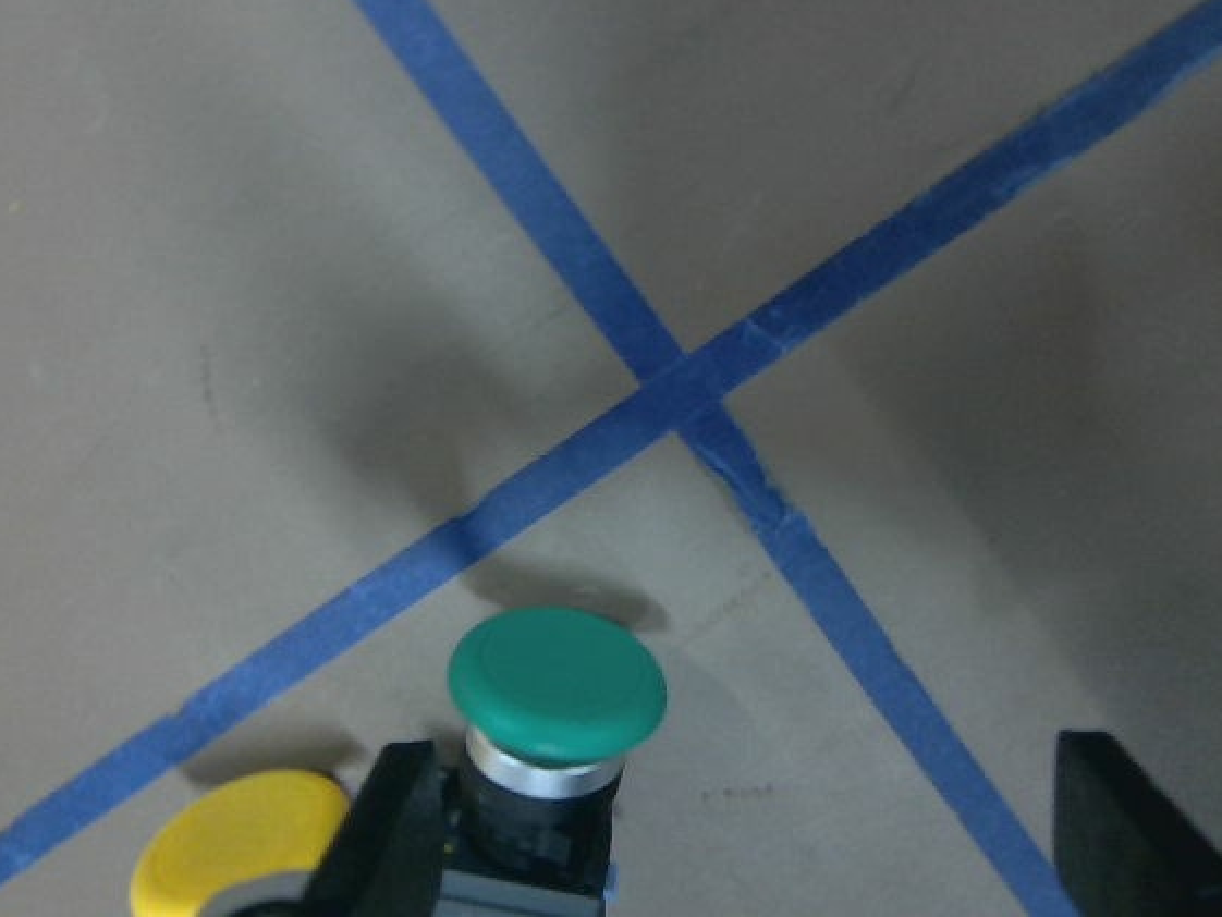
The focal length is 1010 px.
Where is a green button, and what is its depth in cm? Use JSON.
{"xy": [558, 687], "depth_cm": 17.1}
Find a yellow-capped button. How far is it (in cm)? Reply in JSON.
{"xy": [269, 824], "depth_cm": 18.3}
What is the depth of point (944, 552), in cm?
18.3
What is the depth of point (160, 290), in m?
0.171
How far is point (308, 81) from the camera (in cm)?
16.4
